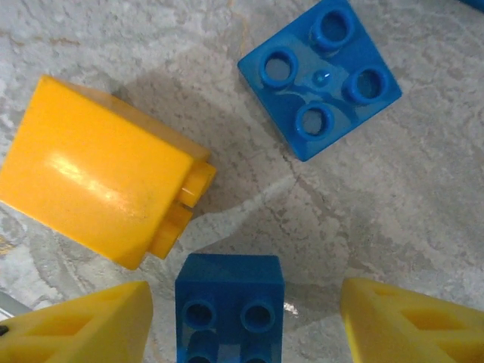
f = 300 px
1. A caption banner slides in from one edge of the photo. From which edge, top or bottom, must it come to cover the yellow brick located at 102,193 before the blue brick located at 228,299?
top
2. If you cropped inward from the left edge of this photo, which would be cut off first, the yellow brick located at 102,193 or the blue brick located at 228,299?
the yellow brick
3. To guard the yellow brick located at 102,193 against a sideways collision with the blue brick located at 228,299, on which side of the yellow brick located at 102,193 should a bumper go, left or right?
right
